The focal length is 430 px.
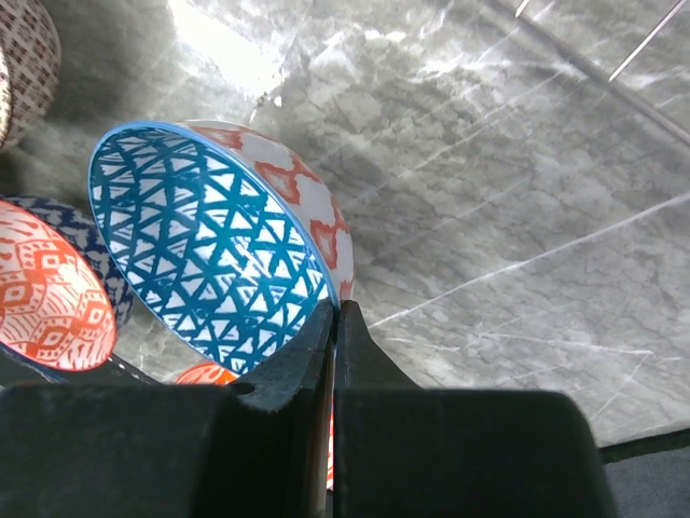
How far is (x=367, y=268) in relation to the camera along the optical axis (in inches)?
9.88

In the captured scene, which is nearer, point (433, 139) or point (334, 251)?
point (334, 251)

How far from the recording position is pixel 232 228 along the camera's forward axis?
20.0 centimetres

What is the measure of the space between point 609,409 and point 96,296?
0.346 m

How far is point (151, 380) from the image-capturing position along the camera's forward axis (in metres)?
0.347

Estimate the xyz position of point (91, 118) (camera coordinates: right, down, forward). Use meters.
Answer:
(-0.153, -0.080, 0.244)

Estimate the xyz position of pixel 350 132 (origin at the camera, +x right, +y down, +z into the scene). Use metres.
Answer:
(-0.001, -0.063, 0.215)

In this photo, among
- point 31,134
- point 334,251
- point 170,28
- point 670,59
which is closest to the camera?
point 334,251

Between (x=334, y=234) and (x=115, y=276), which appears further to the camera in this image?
(x=115, y=276)

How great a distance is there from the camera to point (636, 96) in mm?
181

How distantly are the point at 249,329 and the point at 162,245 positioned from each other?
0.182 ft

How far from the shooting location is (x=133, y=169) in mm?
171

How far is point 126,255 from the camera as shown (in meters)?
0.186

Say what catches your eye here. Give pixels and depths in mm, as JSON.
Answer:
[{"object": "blue bowl", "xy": [205, 259], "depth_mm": 201}]

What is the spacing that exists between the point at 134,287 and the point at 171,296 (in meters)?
0.016

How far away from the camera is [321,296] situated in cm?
19.5

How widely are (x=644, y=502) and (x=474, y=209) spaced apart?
0.798 ft

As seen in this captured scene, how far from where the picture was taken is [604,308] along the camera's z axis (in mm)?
230
